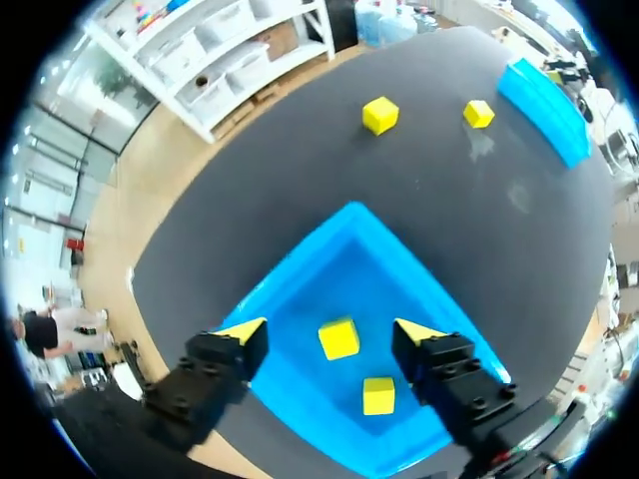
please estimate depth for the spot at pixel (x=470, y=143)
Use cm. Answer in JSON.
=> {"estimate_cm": 21.4}
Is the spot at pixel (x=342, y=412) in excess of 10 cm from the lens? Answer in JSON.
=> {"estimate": true}
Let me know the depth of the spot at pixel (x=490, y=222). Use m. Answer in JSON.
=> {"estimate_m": 0.197}
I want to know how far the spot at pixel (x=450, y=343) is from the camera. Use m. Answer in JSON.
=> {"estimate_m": 0.071}
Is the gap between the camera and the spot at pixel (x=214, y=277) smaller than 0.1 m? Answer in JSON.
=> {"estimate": false}
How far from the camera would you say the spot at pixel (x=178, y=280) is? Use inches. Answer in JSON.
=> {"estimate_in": 9.6}
